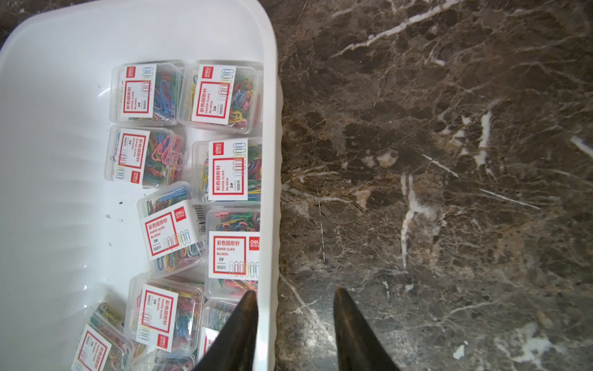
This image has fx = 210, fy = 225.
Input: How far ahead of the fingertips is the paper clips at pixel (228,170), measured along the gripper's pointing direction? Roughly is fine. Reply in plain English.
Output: The paper clips at pixel (228,170) are 9 centimetres ahead.
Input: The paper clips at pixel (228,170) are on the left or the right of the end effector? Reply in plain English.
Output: Hmm, left.
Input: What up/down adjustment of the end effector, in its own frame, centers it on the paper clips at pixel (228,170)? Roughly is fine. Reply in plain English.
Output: The gripper's vertical error to the paper clips at pixel (228,170), expressed in its own frame, is 2 centimetres up.
